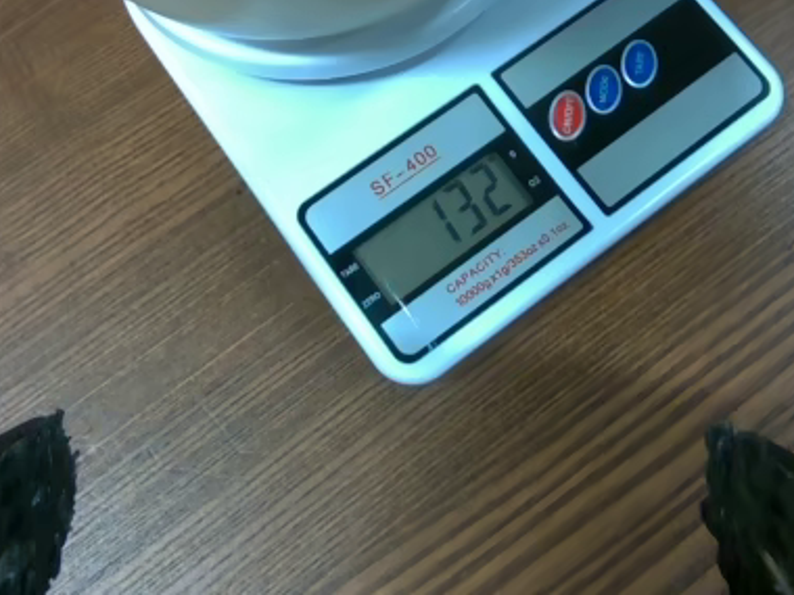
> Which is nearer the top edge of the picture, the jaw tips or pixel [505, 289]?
pixel [505, 289]
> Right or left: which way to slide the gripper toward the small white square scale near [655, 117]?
right
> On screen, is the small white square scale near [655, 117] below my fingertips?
no
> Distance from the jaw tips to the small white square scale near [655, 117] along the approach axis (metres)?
0.126 metres
